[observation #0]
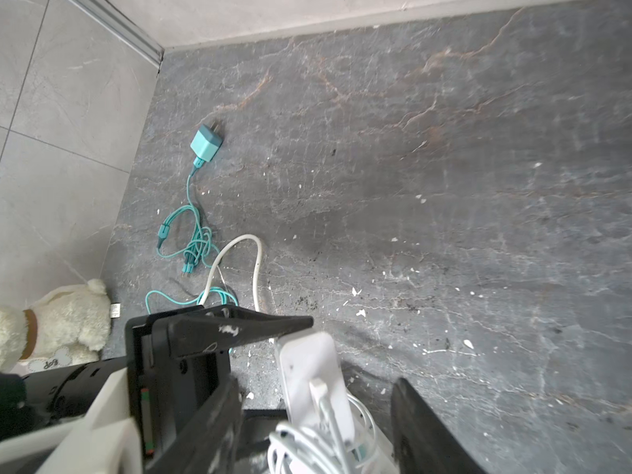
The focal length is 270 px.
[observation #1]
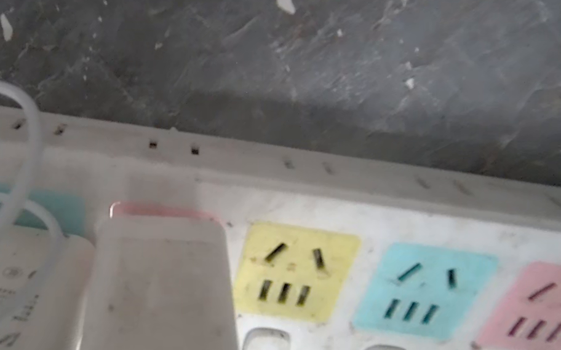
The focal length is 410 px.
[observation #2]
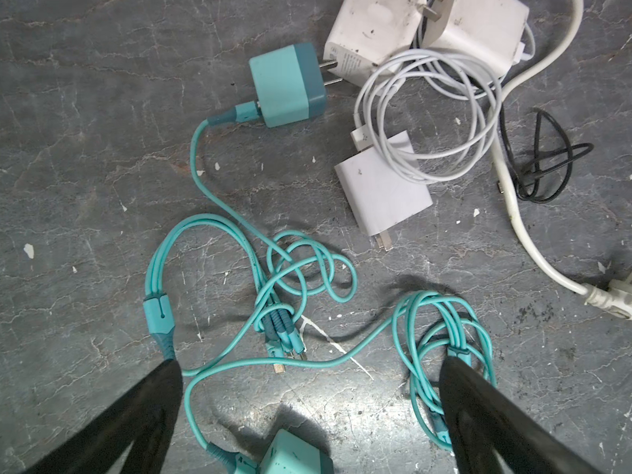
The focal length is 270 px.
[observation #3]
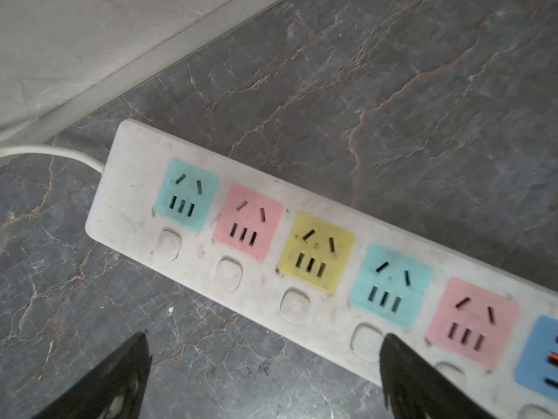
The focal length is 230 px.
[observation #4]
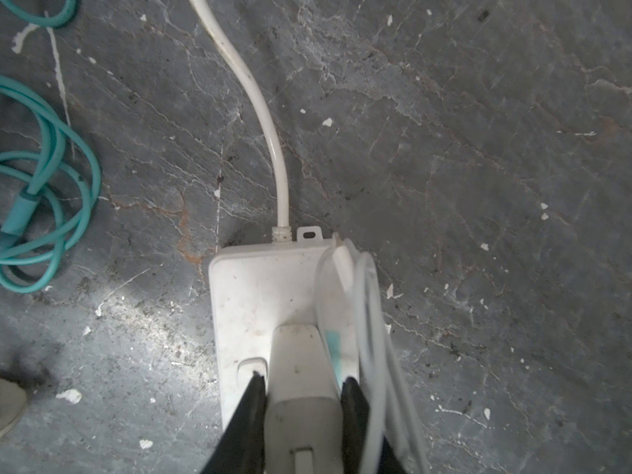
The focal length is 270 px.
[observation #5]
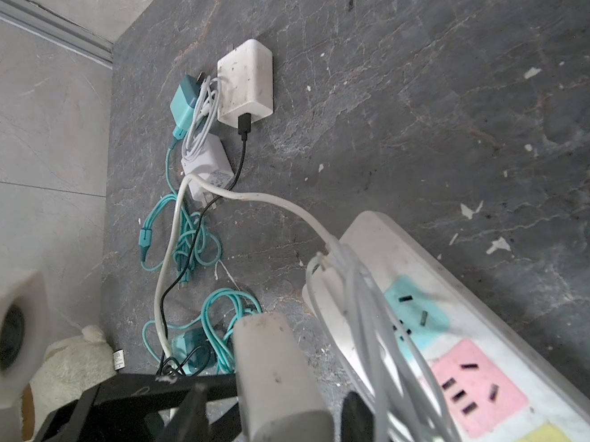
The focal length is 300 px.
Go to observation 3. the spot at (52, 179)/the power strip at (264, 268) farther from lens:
spot at (52, 179)
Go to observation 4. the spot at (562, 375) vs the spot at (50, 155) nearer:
spot at (50, 155)
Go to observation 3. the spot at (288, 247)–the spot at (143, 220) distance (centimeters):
9.5
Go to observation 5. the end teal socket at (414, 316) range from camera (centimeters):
17.4
